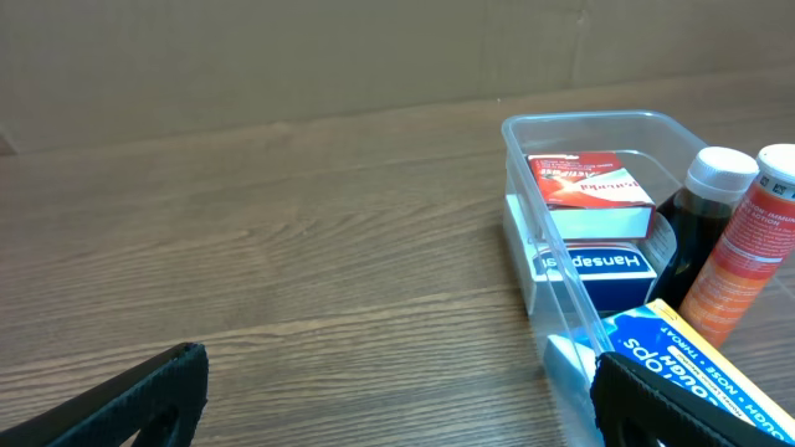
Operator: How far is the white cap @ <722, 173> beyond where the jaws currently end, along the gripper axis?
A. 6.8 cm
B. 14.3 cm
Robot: B
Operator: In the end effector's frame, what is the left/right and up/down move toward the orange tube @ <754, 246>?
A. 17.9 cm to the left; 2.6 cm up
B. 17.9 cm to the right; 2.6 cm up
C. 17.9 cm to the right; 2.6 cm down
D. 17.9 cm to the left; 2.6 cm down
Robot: C
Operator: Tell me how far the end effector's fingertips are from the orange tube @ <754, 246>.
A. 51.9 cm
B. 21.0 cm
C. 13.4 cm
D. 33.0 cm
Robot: B
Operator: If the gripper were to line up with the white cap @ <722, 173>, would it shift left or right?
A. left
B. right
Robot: B
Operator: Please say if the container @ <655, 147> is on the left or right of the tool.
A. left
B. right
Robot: B
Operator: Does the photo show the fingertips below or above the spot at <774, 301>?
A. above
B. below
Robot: B
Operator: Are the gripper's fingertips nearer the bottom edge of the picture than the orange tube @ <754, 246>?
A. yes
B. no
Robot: A
